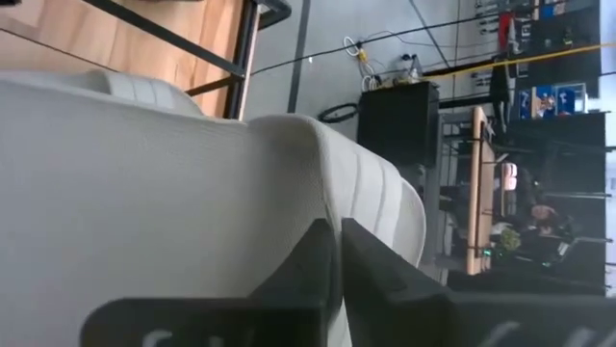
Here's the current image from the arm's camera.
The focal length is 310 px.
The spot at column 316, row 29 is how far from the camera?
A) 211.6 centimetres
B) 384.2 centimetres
A
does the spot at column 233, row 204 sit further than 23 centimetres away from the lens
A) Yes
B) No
B
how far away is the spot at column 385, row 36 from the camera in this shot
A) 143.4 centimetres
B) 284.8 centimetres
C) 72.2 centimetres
B
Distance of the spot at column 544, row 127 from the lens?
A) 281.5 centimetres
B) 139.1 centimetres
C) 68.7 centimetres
A
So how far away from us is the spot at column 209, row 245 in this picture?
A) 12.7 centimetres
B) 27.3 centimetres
A
